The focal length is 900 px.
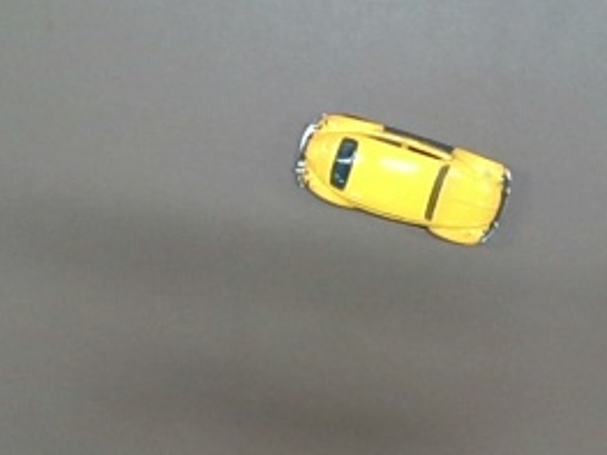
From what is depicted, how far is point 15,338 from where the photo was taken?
0.513 m

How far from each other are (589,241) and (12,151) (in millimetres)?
319

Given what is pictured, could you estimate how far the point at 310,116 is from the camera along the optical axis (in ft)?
1.594

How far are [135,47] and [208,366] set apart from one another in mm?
180

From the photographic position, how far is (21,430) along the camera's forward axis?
522 millimetres

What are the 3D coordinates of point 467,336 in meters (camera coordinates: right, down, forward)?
(0.093, 0.062, 0.502)

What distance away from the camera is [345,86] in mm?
482

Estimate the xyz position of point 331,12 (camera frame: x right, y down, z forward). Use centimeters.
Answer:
(1.5, -11.1, 47.6)

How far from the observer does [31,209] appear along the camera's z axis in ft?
1.641

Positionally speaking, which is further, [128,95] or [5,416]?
[5,416]

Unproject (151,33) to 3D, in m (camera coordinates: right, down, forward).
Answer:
(-0.080, -0.101, 0.481)

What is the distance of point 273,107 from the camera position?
0.486 meters

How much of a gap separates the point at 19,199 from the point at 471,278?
0.832ft

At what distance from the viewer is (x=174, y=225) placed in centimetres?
50.0

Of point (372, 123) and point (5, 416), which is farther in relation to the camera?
point (5, 416)

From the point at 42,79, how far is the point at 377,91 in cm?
17.8

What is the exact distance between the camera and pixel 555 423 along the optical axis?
0.507 meters

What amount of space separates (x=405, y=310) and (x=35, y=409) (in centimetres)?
22.2

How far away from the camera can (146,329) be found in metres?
0.510

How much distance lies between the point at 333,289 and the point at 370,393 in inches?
2.56

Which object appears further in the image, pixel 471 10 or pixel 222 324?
pixel 222 324
